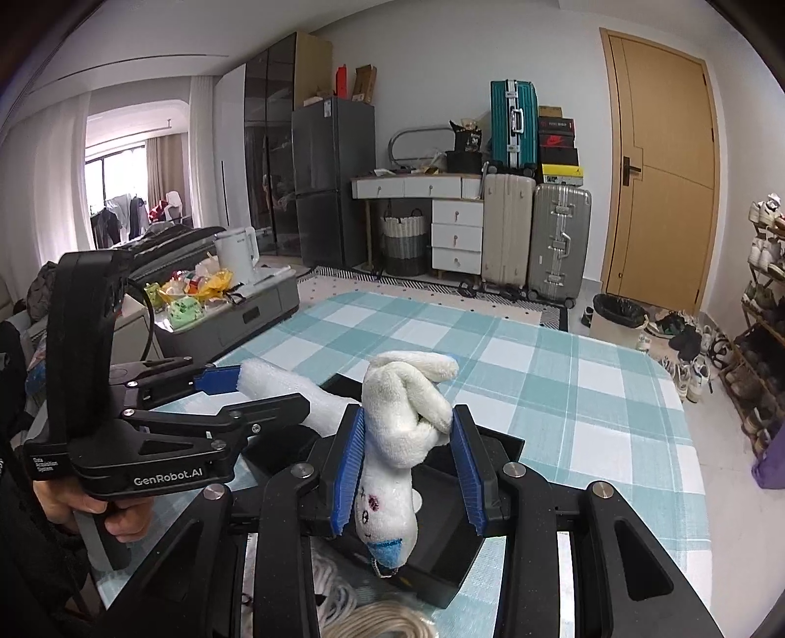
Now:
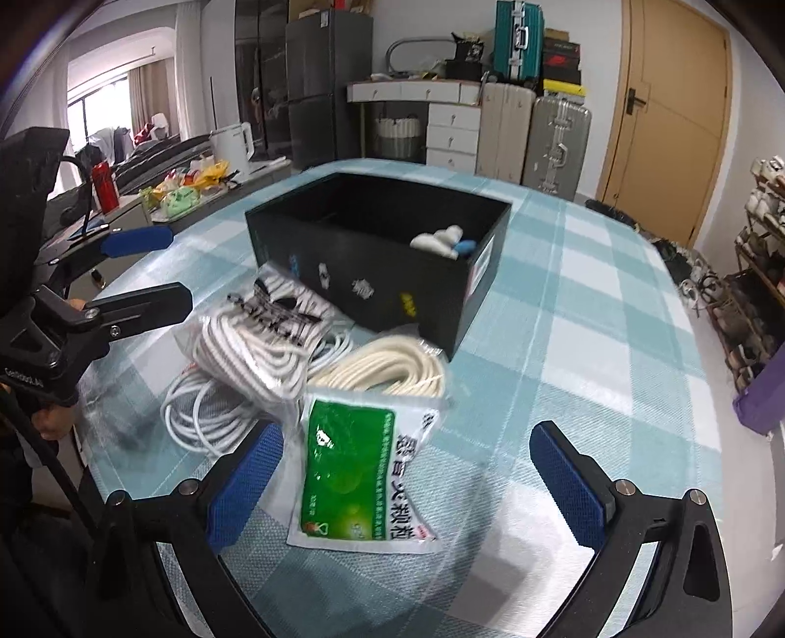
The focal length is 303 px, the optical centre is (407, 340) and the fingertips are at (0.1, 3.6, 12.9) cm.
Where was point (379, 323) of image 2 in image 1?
[380, 577]
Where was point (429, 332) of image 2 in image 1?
[425, 595]
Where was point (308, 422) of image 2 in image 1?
out of view
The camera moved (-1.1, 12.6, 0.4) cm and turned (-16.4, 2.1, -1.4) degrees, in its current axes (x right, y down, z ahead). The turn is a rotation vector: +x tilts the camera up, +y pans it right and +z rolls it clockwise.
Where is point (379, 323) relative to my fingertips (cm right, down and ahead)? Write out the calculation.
Match in image 1: (380, 577)
Lens distortion: too large to triangulate
Estimated depth ≈ 19.9 cm
Right of the camera = (x - centre x) × depth / focal length = (379 - 407) × 19.9 / 303 = -1.8 cm
Down from the camera = (y - centre y) × depth / focal length = (323 - 340) × 19.9 / 303 = -1.1 cm
From the fingertips = (right, down, depth) - fingertips = (-1.8, -1.1, 19.9) - (0.1, 3.6, 12.9) = (-1.9, -4.7, 7.0) cm
Between the fingers? no
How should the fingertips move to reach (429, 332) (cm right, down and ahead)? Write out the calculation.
Match in image 1: (425, 595)
Lens distortion: too large to triangulate
Estimated depth ≈ 18.4 cm
Right of the camera = (x - centre x) × depth / focal length = (429 - 407) × 18.4 / 303 = 1.3 cm
Down from the camera = (y - centre y) × depth / focal length = (332 - 340) × 18.4 / 303 = -0.5 cm
From the fingertips = (right, down, depth) - fingertips = (1.3, -0.5, 18.4) - (0.1, 3.6, 12.9) = (1.2, -4.1, 5.5) cm
Between the fingers? no
